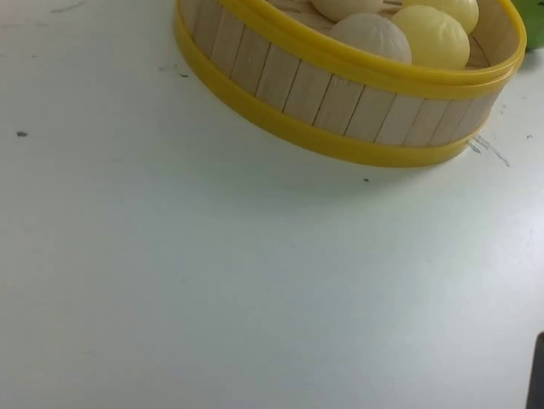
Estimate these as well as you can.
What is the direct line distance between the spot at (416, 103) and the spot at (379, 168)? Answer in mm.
50 millimetres.
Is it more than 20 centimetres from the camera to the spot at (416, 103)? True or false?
True.
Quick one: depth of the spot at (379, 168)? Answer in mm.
391 millimetres.
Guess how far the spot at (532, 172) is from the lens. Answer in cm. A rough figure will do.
44 centimetres.
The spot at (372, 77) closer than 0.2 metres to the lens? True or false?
False.
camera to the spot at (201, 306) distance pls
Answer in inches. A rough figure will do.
11 inches.
